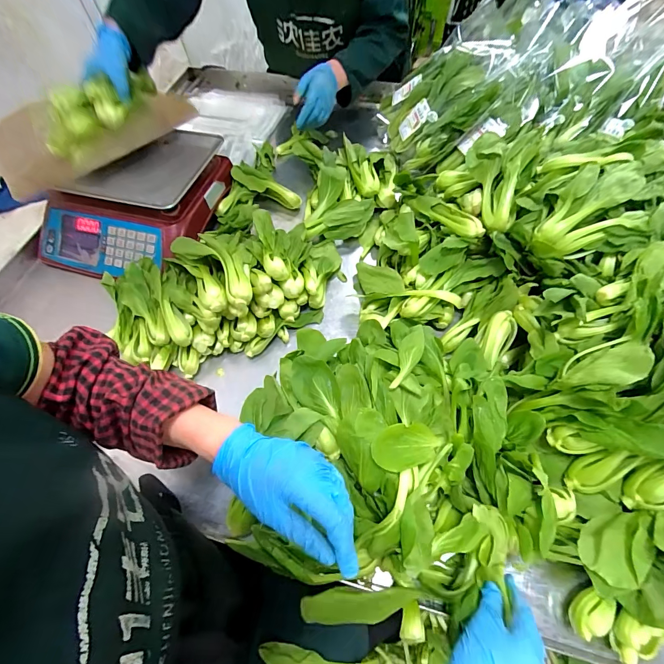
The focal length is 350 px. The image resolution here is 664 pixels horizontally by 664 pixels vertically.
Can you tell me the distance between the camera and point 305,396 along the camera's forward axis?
1.503ft

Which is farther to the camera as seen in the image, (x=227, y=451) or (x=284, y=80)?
(x=284, y=80)

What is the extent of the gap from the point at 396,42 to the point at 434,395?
84.7 cm

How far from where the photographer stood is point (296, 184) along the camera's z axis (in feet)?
2.999

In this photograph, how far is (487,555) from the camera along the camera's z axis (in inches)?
14.42

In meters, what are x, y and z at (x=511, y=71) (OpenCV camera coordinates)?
(0.379, -0.549, 0.740)

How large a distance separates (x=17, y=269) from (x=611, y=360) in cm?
104.4

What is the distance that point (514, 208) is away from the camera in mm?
584

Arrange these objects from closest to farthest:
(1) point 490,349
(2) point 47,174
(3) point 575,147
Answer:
(1) point 490,349 → (3) point 575,147 → (2) point 47,174

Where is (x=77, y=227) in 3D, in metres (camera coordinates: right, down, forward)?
(-0.509, -0.209, 0.698)

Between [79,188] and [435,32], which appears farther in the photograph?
[435,32]

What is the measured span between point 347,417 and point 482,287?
1.167ft

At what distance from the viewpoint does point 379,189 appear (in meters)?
0.749

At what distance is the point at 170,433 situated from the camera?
0.327 m

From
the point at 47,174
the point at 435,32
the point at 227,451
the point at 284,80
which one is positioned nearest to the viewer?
the point at 227,451

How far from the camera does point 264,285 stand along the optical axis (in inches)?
22.59

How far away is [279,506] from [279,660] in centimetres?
25.4

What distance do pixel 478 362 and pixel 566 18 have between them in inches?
30.00

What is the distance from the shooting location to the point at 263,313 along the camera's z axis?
605 mm

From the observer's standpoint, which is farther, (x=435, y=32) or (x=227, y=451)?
(x=435, y=32)

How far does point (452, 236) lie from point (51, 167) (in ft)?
2.585

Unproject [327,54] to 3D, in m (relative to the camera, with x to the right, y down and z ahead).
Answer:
(-0.010, -0.714, 0.907)

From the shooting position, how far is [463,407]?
0.460 meters
